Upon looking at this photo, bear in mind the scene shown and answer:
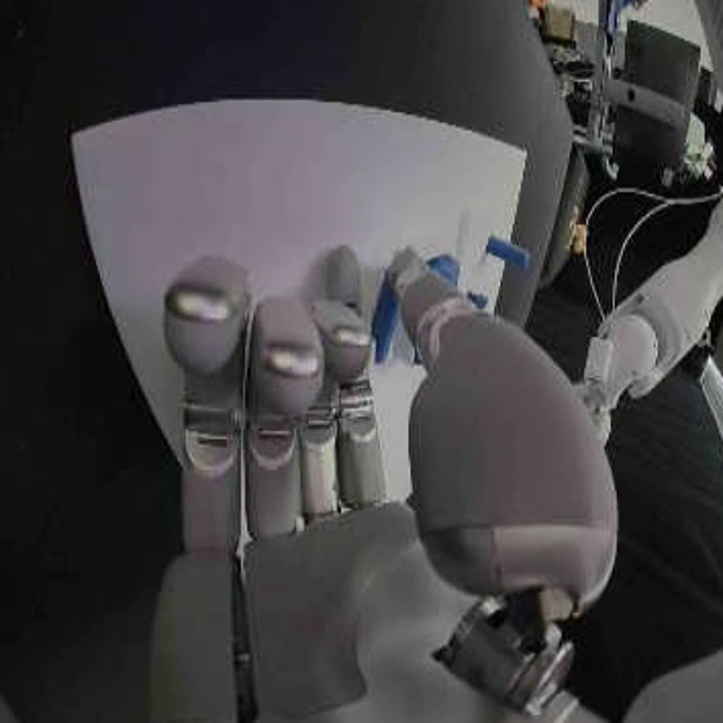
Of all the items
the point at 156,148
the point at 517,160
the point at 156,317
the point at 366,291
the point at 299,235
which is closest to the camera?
the point at 156,148

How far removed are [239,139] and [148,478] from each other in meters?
0.129

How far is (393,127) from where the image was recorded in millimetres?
125

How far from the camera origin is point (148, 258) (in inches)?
3.06

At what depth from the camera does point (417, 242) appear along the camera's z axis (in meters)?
0.176

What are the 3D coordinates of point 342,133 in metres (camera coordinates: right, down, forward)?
(-0.010, -0.083, 0.108)

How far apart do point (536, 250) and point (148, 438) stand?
2.029 ft

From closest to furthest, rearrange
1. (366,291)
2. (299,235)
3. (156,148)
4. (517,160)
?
(156,148) → (299,235) → (366,291) → (517,160)

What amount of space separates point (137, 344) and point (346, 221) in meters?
0.103

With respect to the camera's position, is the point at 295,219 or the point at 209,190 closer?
the point at 209,190

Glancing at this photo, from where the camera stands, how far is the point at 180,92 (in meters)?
0.062

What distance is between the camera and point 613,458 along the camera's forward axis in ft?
3.175

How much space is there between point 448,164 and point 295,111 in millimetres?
121

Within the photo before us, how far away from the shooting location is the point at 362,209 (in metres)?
0.134

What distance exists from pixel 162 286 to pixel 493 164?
26.7 centimetres

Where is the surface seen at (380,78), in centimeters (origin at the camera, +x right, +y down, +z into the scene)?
(0.8, -11.2, 10.7)

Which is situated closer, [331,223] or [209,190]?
[209,190]

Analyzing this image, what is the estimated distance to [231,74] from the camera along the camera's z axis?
6.9 cm

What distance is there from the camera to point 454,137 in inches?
6.35

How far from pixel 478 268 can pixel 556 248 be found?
138.5cm

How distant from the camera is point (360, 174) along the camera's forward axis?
0.125m

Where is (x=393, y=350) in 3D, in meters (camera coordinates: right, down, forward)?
(0.024, -0.007, 0.207)
